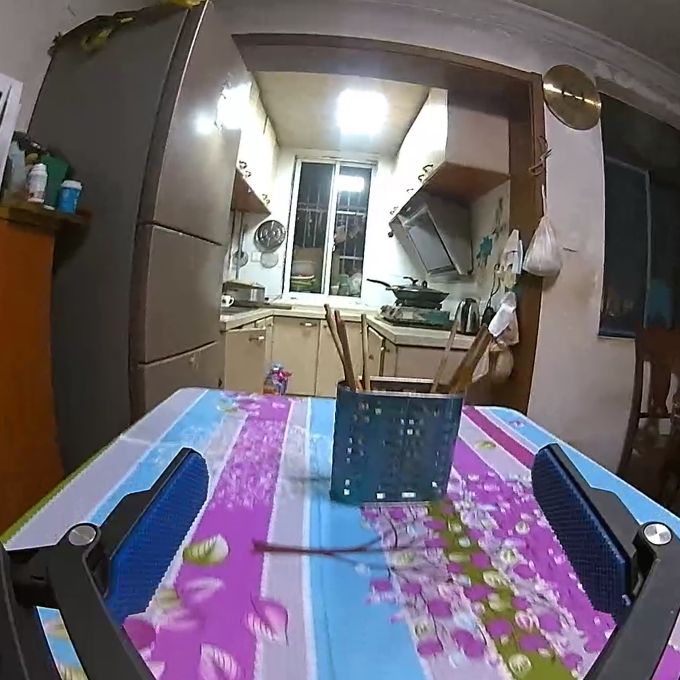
Looking at the blue perforated utensil holder located at 393,439, would the grey fridge located at 131,110 have to come closer to the camera or go farther from it to end up there?
Answer: Closer
Is the blue perforated utensil holder located at 393,439 too wide to fit between gripper fingers opened all the way to 200 mm? True or false?
Answer: False
Someone wants to drag the grey fridge located at 131,110 to the blue perforated utensil holder located at 393,439. Do they drag it right or left in the picture?
Answer: Right
With the blue perforated utensil holder located at 393,439 as the fixed target, is the grey fridge located at 131,110 moved down or up in the image?
Answer: Down
